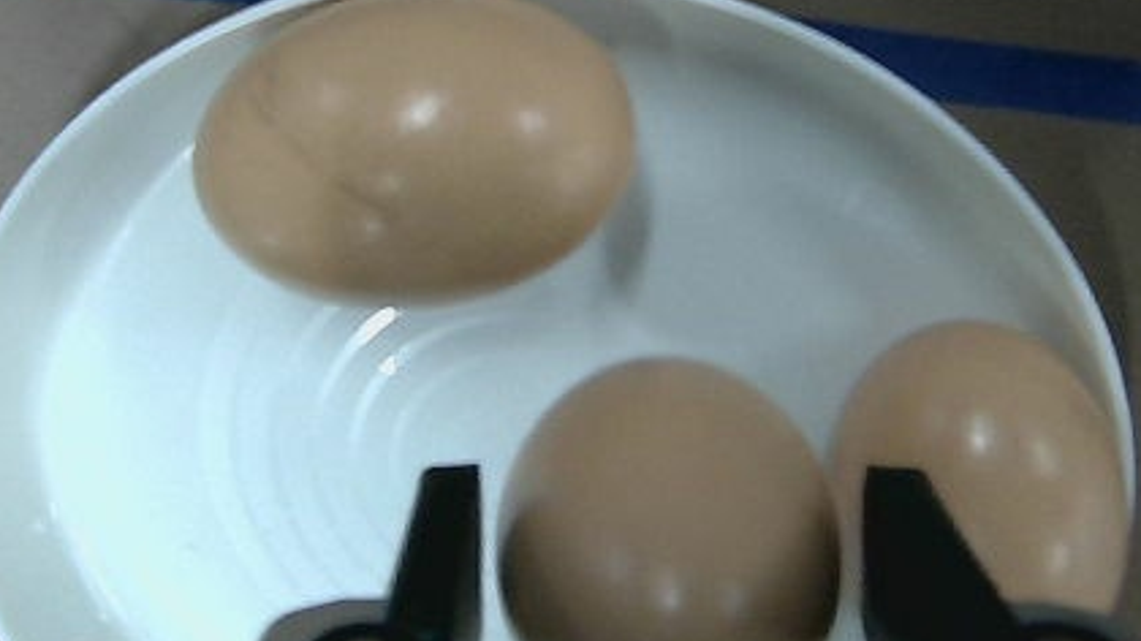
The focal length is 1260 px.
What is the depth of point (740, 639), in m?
0.134
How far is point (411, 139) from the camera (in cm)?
15.3
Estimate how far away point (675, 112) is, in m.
0.180
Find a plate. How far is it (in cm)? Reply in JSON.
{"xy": [188, 446], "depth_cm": 21.1}
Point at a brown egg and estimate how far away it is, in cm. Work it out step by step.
Location: (669, 525)
Opposite edges: (501, 555), (838, 555)
Apparent size = 838 - 501 = 337 px
True size ≈ 3.8 cm
Depth = focal length * true size / apparent size = 1260 * 3.8 / 337 = 14.2 cm
